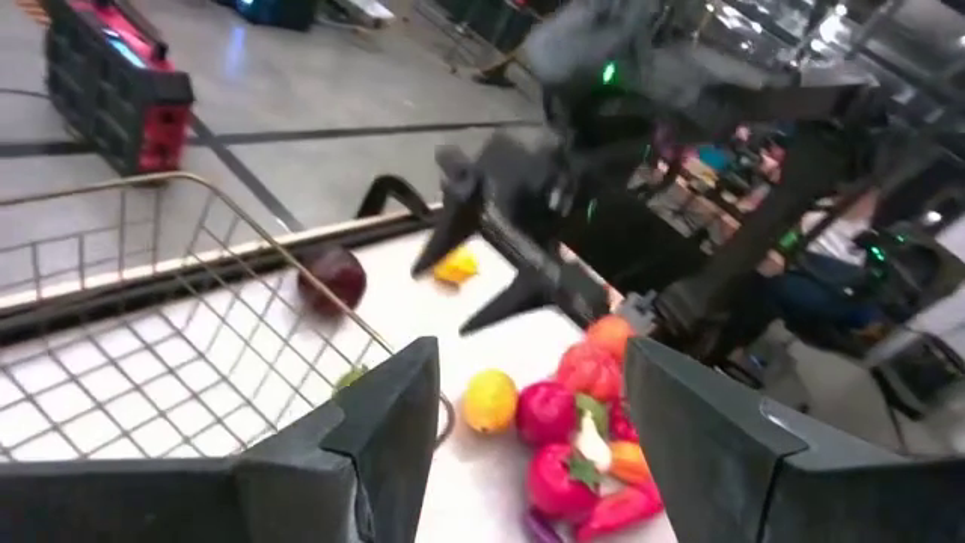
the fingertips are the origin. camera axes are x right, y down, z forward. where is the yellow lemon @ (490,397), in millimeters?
-7, 100, 373
